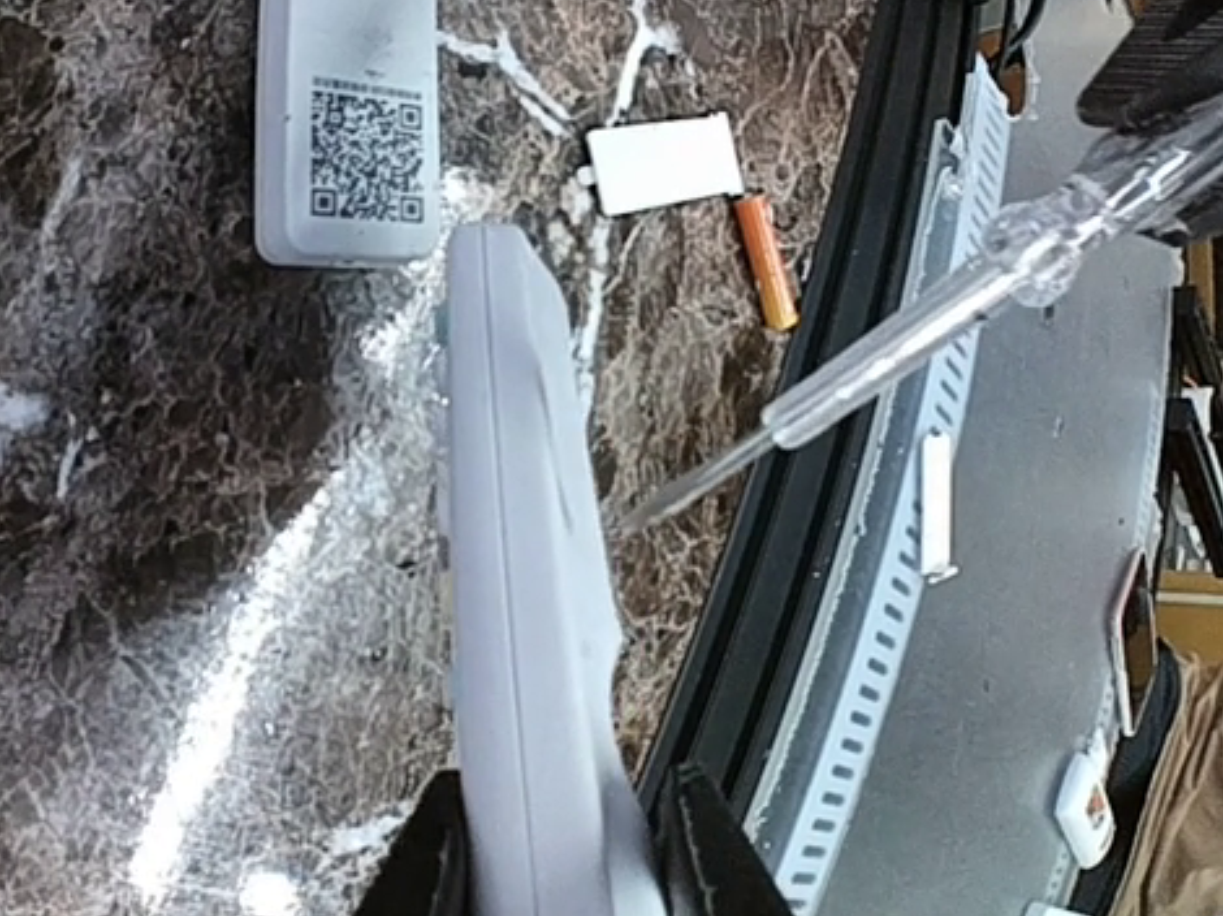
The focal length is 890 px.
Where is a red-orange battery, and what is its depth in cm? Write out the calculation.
Location: (755, 212)
Edges: (748, 195), (786, 328)
Size in the image = sqrt((786 - 748)^2 + (328 - 195)^2) = 138 px
True size: about 4.4 cm
Distance = focal length * true size / size in the image = 890 * 4.4 / 138 = 28.4 cm
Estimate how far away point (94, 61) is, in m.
0.159
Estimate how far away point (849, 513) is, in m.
0.307
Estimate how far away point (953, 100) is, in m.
0.388
